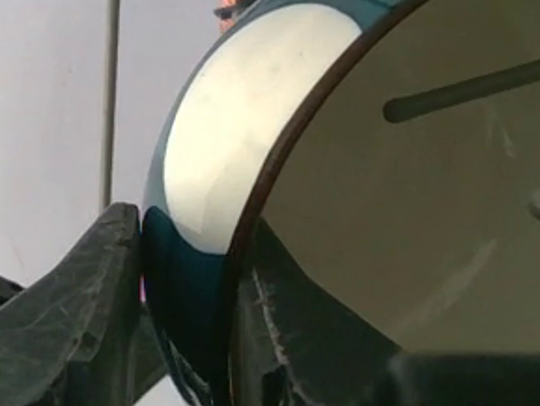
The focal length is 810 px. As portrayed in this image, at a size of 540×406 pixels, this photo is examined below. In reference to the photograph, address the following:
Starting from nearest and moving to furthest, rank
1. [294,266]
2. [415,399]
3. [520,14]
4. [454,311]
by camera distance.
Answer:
[415,399] < [294,266] < [520,14] < [454,311]

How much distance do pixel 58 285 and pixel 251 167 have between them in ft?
0.104

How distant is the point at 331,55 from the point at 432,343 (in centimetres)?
9.3

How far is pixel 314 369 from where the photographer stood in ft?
0.251

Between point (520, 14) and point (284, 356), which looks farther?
point (520, 14)

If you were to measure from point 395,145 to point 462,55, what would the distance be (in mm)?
24

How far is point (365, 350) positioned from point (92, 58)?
2.183 feet

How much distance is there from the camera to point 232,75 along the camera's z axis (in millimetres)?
129

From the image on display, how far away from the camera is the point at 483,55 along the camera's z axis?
0.532 feet

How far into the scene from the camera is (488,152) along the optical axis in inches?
7.16

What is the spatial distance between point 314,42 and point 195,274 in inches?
1.52

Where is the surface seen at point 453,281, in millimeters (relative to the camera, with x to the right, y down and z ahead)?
(41, 17, 189)

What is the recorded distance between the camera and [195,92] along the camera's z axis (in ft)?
0.442

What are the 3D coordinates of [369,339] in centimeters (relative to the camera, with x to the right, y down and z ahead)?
(1.0, 1.4, 8.9)

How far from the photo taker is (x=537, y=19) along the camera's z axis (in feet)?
0.508

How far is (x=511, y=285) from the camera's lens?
18.9 centimetres

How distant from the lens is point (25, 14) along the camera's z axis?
683 mm

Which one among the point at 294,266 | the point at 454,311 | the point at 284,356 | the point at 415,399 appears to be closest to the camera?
the point at 415,399

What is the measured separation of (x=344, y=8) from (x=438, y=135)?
0.212ft

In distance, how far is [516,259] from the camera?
0.620ft

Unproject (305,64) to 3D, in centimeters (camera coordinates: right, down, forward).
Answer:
(0.5, -2.0, 11.7)

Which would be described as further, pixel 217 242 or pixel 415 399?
pixel 217 242
